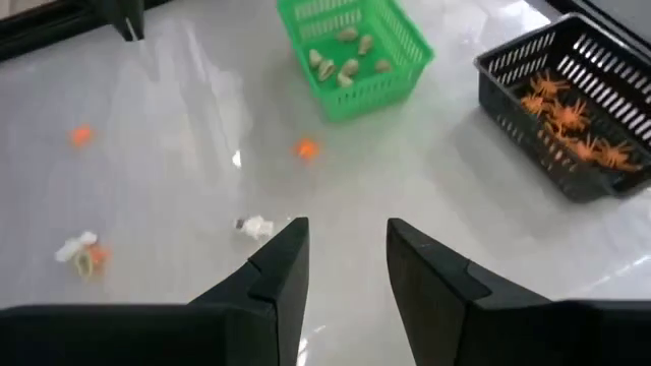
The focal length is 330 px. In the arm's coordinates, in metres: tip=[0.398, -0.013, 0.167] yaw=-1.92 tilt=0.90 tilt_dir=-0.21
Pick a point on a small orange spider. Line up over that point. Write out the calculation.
Small orange spider: pixel (613, 158)
Where the gripper would land: (374, 315)
Gap right in the image ≈ 0.211 m
Gap up in the image ≈ 0.119 m
Image right, in the arm's axes = (cos(yaw), sin(yaw)) = (cos(-1.92), sin(-1.92)) = (-0.342, -0.940)
Image up, in the arm's axes = (-sin(yaw), cos(yaw)) = (0.940, -0.342)
Move = gap right × image right + gap up × image up = 0.211 × (-0.342, -0.940) + 0.119 × (0.940, -0.342) = (0.040, -0.239) m
New position = tip + move = (0.398, -0.013) + (0.040, -0.239) = (0.438, -0.252) m
Distance to move = √(0.040² + (-0.239)²) = 0.242 m
Lined up already (within 0.02 m)? 0.242 ≥ 0.02, so no
